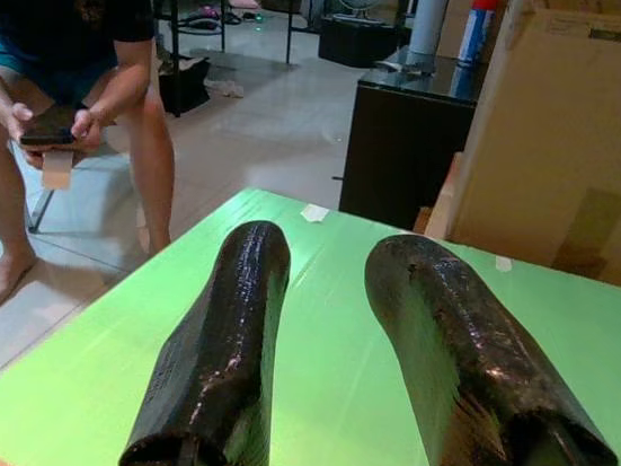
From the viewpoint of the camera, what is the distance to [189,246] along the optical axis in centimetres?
53.9

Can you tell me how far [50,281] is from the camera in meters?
1.147

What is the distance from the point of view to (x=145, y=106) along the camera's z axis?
1026mm

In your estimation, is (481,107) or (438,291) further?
(481,107)

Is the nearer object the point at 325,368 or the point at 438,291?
the point at 438,291

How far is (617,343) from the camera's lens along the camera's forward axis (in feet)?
1.573

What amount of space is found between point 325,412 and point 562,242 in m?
0.413

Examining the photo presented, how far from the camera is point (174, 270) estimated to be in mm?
496

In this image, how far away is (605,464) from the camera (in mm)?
63

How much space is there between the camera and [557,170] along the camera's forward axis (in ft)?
1.839

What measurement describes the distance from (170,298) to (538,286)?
0.421m

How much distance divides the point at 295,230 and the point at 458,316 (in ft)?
1.735

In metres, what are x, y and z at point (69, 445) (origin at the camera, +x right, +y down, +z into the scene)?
(-0.168, 0.147, 0.314)

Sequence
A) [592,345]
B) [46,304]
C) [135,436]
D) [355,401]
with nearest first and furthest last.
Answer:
[135,436], [355,401], [592,345], [46,304]

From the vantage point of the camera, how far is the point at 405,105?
989 millimetres

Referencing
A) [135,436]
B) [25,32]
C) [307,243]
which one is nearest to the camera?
[135,436]

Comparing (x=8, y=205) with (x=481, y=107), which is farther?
(x=8, y=205)

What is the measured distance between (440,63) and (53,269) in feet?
3.751

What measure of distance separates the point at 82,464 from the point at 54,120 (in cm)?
69.0

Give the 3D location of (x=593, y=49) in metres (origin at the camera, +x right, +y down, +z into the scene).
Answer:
(0.298, -0.194, 0.489)

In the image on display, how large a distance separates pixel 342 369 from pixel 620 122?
1.347 ft

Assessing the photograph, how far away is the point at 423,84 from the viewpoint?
102.3 cm

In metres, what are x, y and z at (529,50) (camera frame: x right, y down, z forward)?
(0.241, -0.202, 0.509)
